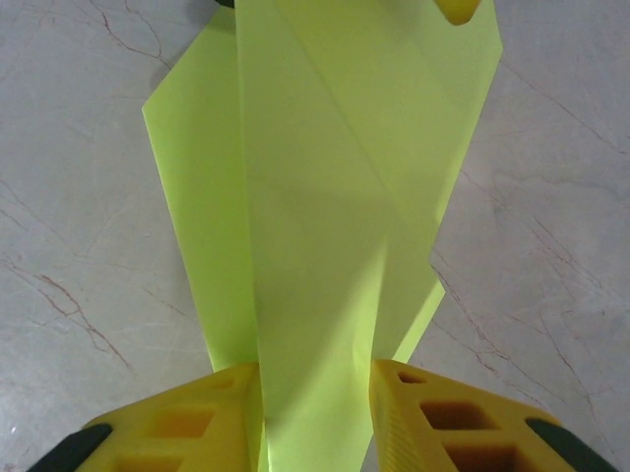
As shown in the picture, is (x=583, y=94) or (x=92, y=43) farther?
(x=583, y=94)

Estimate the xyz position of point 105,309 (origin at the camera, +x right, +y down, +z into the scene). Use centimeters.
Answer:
(-5.2, 1.8, 9.8)

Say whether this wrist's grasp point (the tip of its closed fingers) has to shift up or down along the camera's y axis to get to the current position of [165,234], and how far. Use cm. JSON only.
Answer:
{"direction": "up", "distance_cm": 3.6}

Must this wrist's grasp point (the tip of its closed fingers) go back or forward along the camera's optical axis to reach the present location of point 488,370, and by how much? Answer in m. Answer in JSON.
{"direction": "forward", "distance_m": 0.021}

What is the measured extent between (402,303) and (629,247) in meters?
0.09

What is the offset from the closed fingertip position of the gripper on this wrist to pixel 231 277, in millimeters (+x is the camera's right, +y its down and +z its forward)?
(-23, -24, 14)

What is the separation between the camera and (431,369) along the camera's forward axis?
0.11 metres

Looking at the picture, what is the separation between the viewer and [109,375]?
94 millimetres

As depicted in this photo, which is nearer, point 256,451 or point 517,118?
point 256,451

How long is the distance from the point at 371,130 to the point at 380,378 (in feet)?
0.26

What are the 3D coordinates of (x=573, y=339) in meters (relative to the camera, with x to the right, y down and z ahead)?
(0.084, 0.033, 0.122)

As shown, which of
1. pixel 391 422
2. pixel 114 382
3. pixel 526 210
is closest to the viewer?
pixel 391 422

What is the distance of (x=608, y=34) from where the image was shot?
0.521 feet

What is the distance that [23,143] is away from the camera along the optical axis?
0.10m

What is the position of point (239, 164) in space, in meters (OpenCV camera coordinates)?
(-0.021, -0.021, 0.114)

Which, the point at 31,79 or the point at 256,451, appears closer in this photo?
the point at 256,451

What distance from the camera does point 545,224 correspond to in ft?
0.43

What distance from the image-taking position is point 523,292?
0.401ft

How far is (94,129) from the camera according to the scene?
108 millimetres

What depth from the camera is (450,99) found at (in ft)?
0.44

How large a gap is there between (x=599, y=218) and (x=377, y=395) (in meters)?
0.11

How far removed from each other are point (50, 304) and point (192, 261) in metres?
0.04

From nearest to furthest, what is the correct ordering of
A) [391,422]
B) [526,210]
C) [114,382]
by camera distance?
[391,422]
[114,382]
[526,210]

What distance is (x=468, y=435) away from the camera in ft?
0.20

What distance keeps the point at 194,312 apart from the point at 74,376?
31 millimetres

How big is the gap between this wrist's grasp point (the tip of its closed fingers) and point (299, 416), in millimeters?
12
